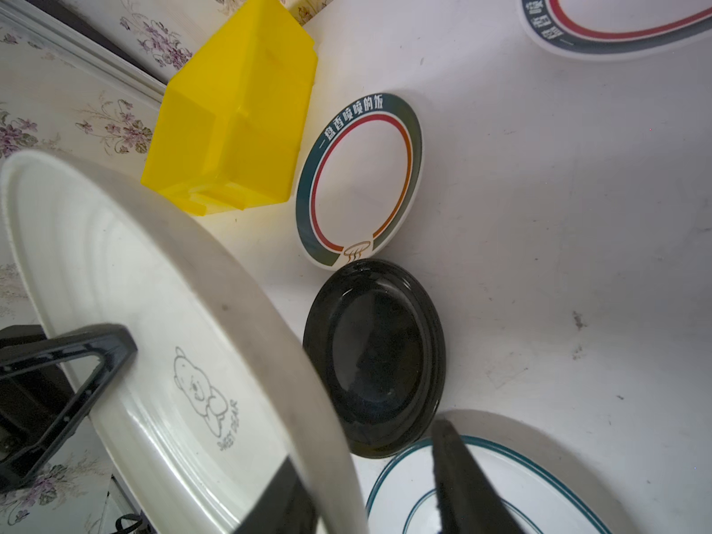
To lose sight of the yellow plastic bin at pixel 221,161 as quickly as possible by panning, which way should the camera go, left or right?
[A] right
[B] left
[A] right
With the camera held level facing north, which way from centre lies the yellow plastic bin at pixel 221,161, west or east?
[A] west
[B] east
[A] west
